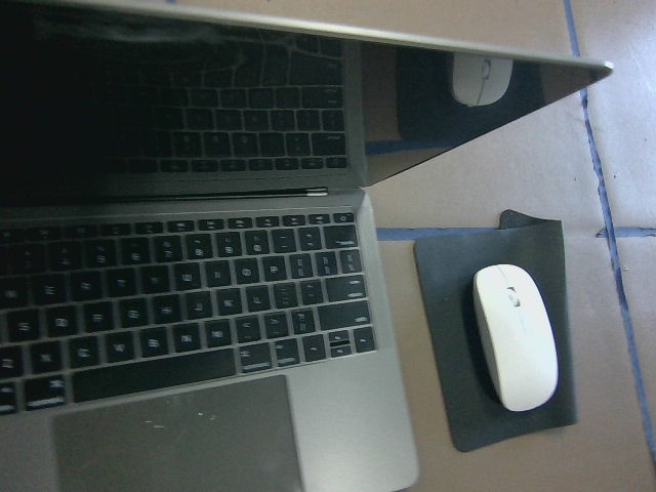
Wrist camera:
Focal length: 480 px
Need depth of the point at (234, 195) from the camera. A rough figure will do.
~0.32 m

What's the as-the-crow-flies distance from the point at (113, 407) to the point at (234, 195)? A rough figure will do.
~0.15 m

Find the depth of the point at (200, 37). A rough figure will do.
~0.13 m

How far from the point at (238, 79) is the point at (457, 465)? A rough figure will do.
~0.32 m

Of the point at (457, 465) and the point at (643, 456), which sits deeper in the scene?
the point at (643, 456)

